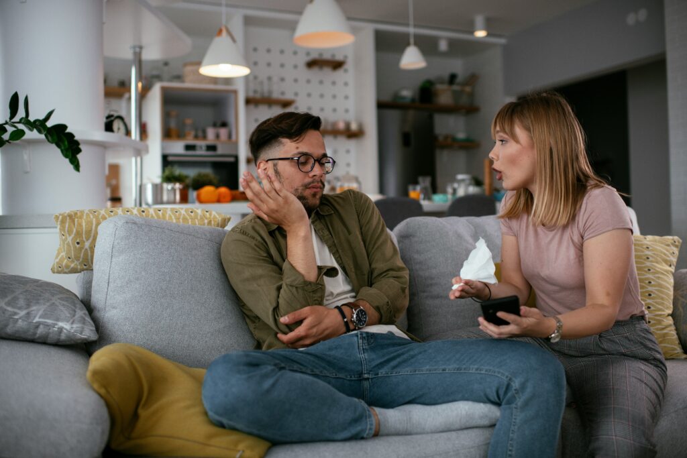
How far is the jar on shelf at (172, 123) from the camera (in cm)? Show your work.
Endpoints: (173, 110), (173, 139)
Physical size ≈ 29.6 cm
Size in pixels = 139 - 110 = 29 px
Focal length ≈ 620 px
Depth = focal length * physical size / size in pixels = 620 * 29.6 / 29 = 632.8 cm
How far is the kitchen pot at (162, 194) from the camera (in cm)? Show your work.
Endpoints: (142, 194), (188, 194)
Physical size ≈ 30.9 cm
Size in pixels = 188 - 142 = 46 px
Depth = focal length * physical size / size in pixels = 620 * 30.9 / 46 = 416.5 cm
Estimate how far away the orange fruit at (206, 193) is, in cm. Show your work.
Endpoints: (196, 195), (217, 195)
Physical size ≈ 14.8 cm
Size in pixels = 217 - 196 = 21 px
Depth = focal length * physical size / size in pixels = 620 * 14.8 / 21 = 437.0 cm
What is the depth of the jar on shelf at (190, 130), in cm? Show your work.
Endpoints: (188, 118), (190, 139)
Physical size ≈ 22.4 cm
Size in pixels = sqrt((190 - 188)^2 + (139 - 118)^2) = 21 px
Depth = focal length * physical size / size in pixels = 620 * 22.4 / 21 = 661.3 cm
